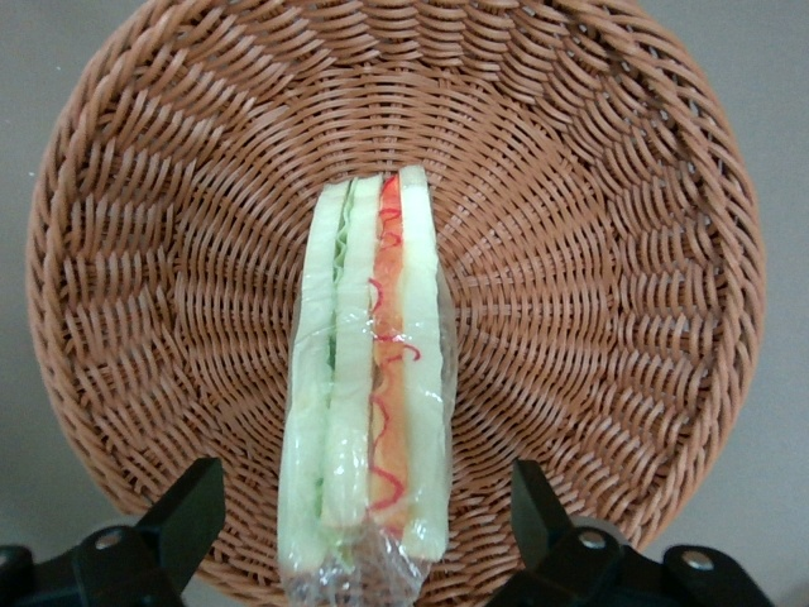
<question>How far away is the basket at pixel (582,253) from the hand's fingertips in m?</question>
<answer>Distance from the claw tips to the basket at pixel (582,253) is estimated at 0.135m.</answer>
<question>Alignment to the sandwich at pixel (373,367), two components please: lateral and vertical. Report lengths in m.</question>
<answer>Relative to where the gripper currently aims, the sandwich at pixel (373,367) lies 0.001m right and 0.036m up.</answer>
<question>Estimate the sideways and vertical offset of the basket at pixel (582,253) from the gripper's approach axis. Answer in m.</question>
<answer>The alignment correction needed for the basket at pixel (582,253) in the gripper's frame is 0.092m right and 0.067m up.</answer>
